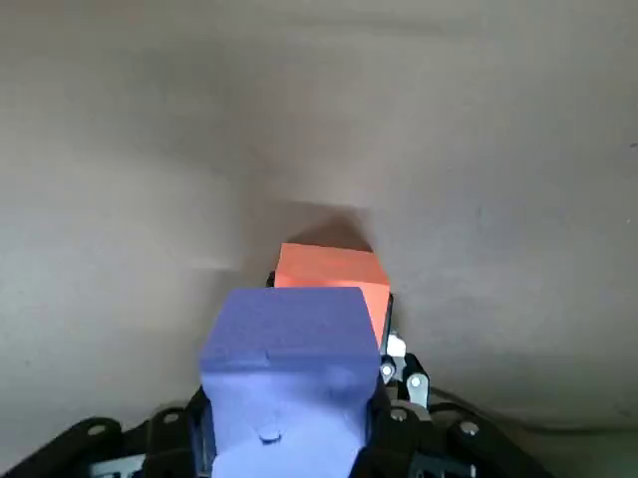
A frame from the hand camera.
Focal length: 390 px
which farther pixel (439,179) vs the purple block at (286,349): Pixel (439,179)
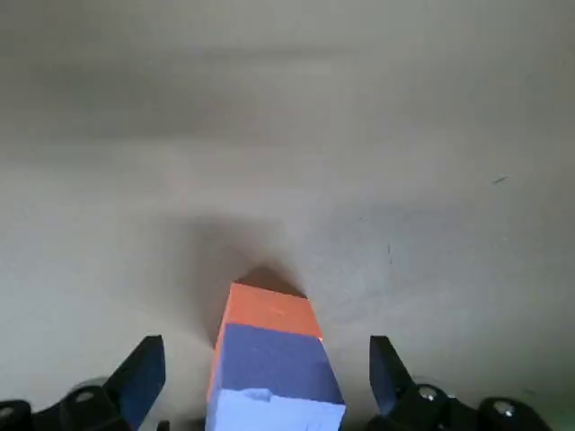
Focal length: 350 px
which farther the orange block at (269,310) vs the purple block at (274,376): The orange block
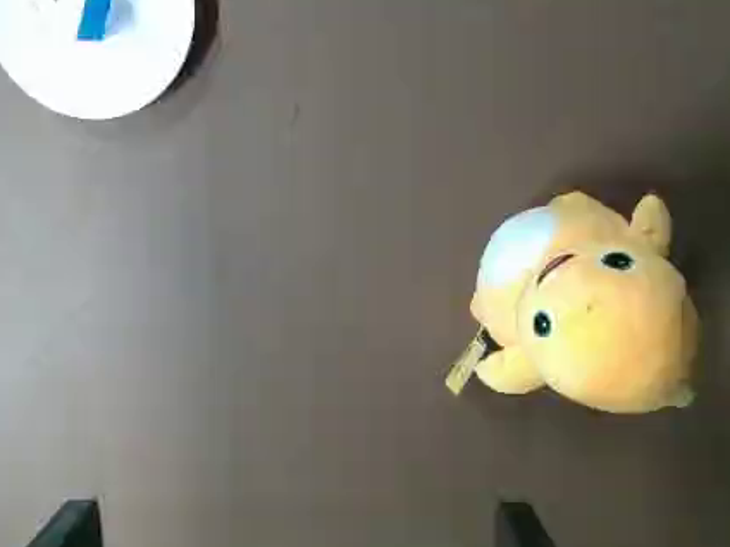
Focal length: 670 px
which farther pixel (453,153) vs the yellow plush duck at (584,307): Pixel (453,153)
